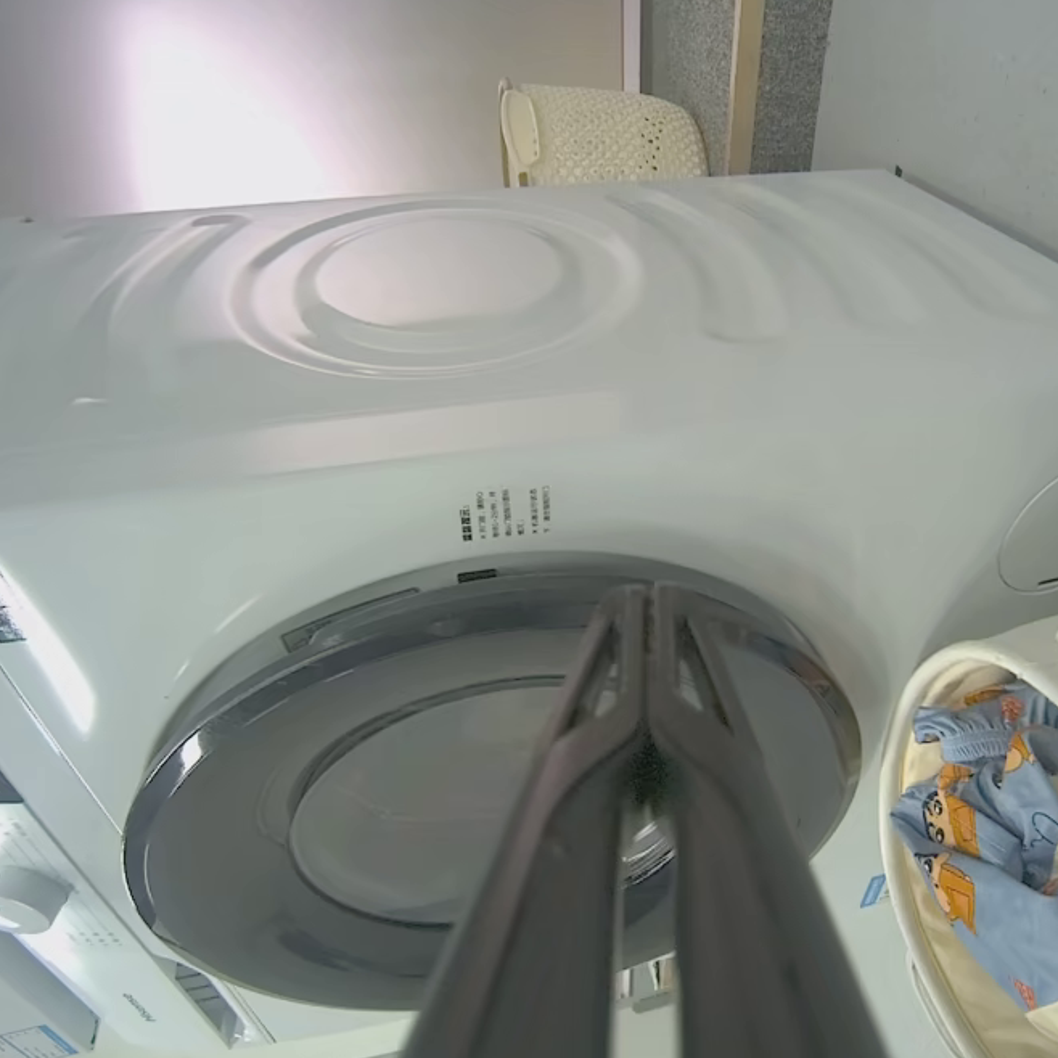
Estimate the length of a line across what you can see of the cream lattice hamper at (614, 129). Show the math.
Actual size ~ 25.2 cm
Opposite edges: (500, 134), (698, 127)
Size in pixels = sqrt((698 - 500)**2 + (134 - 127)**2) = 198 px
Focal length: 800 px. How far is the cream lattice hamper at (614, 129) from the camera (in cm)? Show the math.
Depth = focal length * actual size / size in pixels = 800 * 25.2 / 198 = 101.8 cm
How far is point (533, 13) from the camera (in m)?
1.123
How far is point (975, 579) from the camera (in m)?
0.534
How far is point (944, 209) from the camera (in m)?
0.708
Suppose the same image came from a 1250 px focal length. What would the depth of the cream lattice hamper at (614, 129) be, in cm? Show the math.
Depth = focal length * actual size / size in pixels = 1250 * 25.2 / 198 = 159.1 cm
